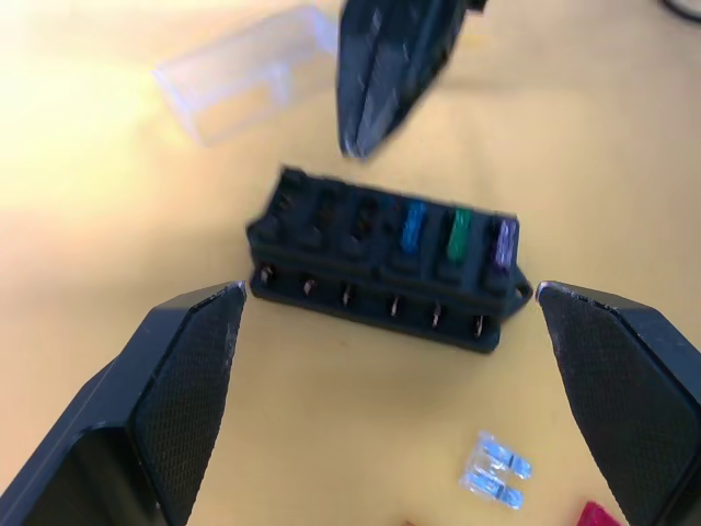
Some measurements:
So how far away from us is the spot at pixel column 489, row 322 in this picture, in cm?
around 15.0 centimetres
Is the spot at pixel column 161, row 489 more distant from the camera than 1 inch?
yes
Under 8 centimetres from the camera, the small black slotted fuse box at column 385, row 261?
no
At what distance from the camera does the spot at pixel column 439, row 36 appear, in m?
around 0.116 metres
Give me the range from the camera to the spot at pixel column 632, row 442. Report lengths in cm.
around 6.9 centimetres
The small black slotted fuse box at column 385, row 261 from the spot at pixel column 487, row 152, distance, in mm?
around 89 millimetres
